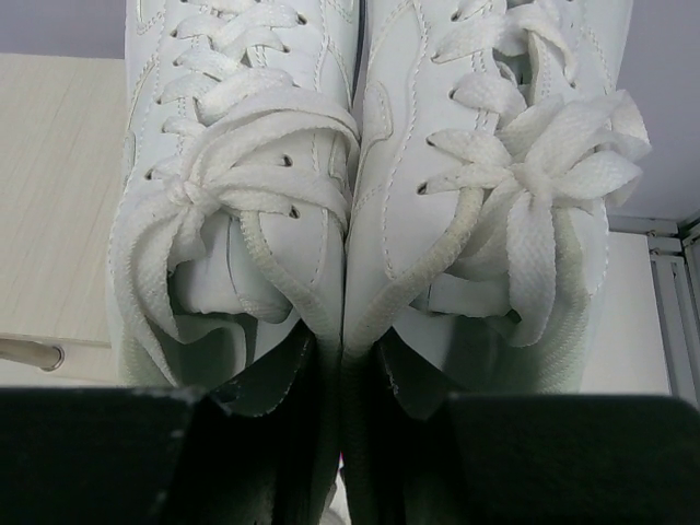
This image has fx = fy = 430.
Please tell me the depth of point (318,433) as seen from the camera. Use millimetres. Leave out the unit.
101
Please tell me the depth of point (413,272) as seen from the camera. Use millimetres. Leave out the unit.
98
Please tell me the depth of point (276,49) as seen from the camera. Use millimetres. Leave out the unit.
133
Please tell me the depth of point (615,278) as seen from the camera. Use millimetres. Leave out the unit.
603
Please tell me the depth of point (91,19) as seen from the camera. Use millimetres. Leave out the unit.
430
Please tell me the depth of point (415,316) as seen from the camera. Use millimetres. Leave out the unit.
119
